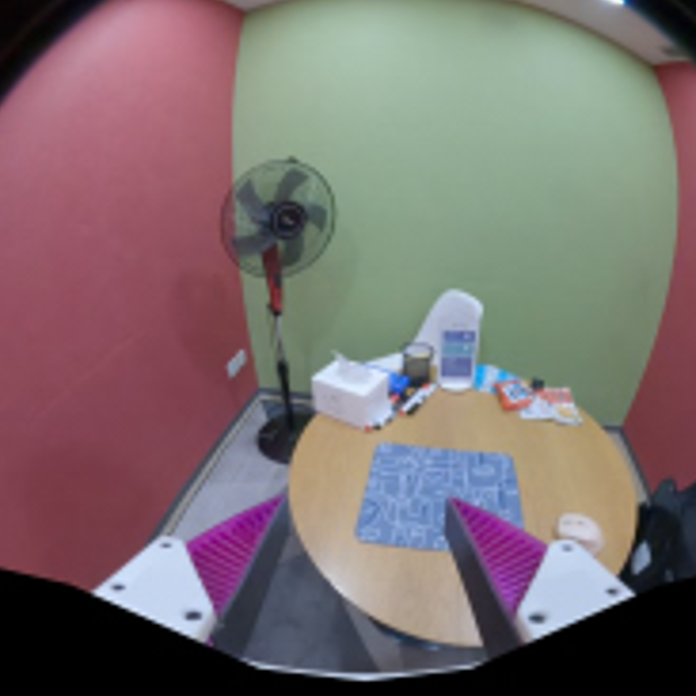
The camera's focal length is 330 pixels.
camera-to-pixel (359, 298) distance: 65.8 inches.
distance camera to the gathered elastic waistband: Gathered elastic waistband not visible.
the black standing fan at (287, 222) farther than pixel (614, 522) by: 26.2 inches.
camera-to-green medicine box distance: Not in frame.
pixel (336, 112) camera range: 49.9 inches.
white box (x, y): (351, 389)
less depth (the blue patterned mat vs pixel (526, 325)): The blue patterned mat.
